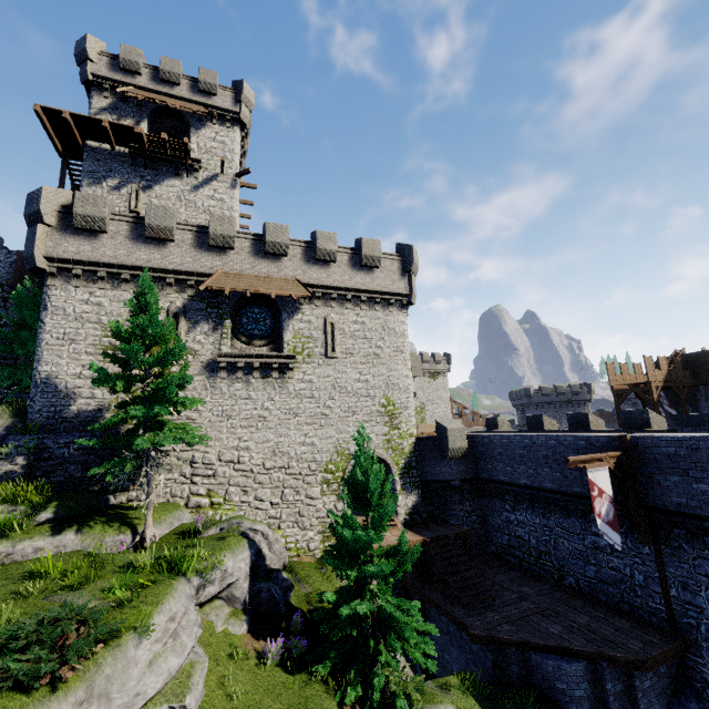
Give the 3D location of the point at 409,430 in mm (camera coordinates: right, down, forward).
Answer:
(3435, 4753, 22203)

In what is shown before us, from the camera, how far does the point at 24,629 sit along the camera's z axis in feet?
23.3

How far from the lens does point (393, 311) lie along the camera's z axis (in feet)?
77.2

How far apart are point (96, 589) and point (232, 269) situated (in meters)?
15.0

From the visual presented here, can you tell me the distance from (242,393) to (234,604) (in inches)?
381

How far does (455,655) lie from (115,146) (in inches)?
1393

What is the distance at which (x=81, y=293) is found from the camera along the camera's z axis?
1717 centimetres

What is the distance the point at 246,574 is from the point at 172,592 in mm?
3437

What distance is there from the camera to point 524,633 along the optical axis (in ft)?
43.5

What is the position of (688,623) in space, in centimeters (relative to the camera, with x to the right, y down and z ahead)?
(1176, 945, 1248)

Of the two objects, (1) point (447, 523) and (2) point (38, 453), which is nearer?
(2) point (38, 453)

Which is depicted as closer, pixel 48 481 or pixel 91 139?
pixel 48 481

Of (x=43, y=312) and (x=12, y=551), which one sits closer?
(x=12, y=551)

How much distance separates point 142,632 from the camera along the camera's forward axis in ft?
26.8

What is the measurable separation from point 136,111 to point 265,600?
31629mm

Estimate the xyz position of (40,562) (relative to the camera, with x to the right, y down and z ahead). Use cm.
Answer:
(-962, 636, 1086)

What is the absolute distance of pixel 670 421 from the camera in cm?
3366

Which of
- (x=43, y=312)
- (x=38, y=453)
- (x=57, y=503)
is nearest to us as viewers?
(x=57, y=503)

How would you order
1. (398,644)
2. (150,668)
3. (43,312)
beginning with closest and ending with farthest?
1. (150,668)
2. (398,644)
3. (43,312)

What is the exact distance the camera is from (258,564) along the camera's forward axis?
44.1 ft

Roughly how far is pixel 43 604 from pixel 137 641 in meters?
3.06

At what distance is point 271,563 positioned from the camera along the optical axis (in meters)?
14.1

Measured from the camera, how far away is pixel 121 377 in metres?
13.6
